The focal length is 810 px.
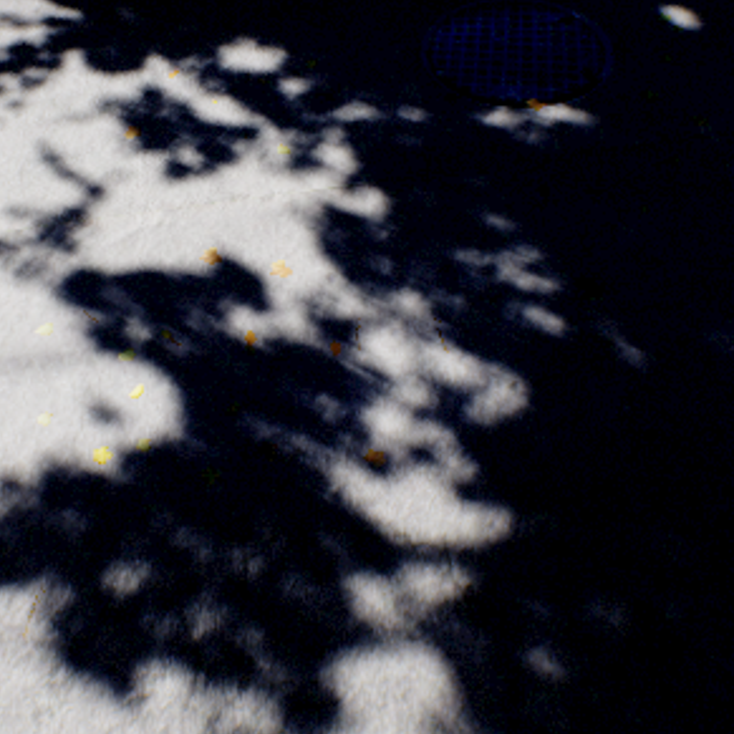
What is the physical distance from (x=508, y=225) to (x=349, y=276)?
35.5 inches

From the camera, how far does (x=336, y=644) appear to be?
130 inches

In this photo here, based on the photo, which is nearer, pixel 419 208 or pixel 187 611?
pixel 187 611

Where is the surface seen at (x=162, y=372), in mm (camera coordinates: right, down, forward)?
(-1009, 18, 3895)

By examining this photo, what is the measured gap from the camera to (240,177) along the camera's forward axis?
15.1 ft

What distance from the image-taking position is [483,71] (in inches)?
202

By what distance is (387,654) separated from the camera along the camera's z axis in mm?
3304

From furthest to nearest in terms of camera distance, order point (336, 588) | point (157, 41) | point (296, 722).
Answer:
point (157, 41) > point (336, 588) > point (296, 722)

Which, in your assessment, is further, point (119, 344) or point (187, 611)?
point (119, 344)

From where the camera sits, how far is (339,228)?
4.41m

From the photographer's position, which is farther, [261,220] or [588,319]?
[261,220]

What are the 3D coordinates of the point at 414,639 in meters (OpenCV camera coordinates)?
(0.14, 0.99, 3.34)

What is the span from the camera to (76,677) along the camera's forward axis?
10.4ft

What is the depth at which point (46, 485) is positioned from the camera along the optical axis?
11.7 ft

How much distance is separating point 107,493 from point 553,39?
3.99 m

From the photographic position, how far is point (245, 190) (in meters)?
4.55

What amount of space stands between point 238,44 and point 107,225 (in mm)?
1815

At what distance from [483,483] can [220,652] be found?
1.27m

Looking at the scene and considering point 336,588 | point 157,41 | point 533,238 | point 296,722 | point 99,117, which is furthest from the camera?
point 157,41

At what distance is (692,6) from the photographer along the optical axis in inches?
216

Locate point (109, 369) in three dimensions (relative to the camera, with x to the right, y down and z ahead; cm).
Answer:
(-128, 1, 389)

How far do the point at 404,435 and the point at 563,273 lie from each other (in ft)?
4.03

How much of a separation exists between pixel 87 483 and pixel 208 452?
0.56 metres
